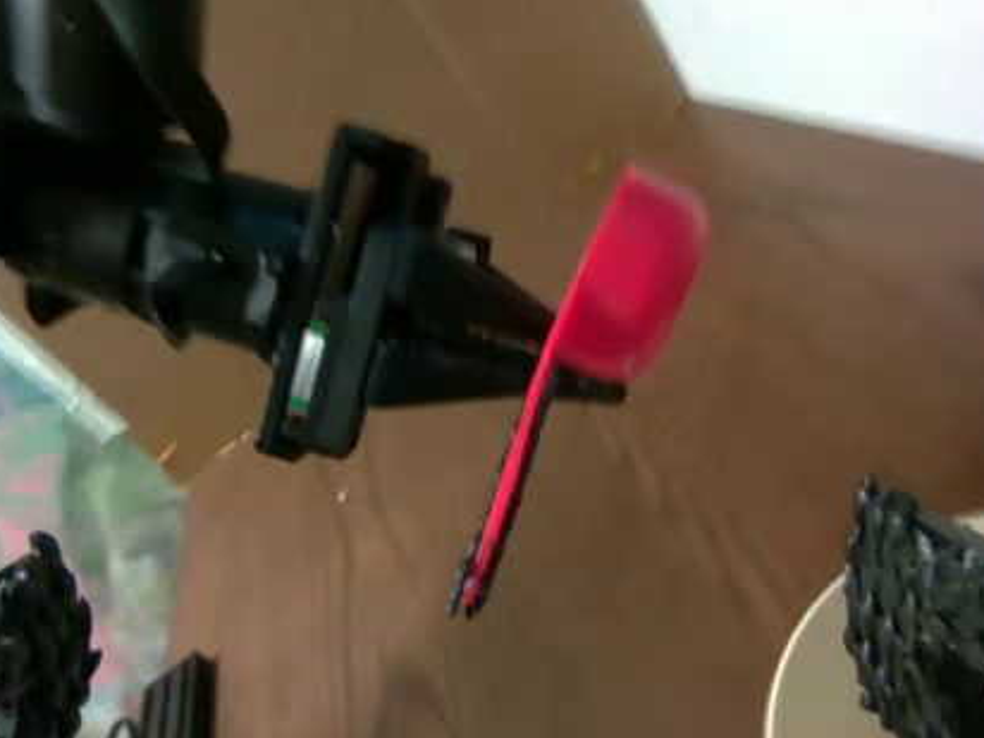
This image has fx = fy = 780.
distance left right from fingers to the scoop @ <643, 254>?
right: 5.5 centimeters
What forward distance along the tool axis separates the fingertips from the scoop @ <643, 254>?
approx. 12.4 centimeters
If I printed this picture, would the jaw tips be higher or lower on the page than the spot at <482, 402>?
lower
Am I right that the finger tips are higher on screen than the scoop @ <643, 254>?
no
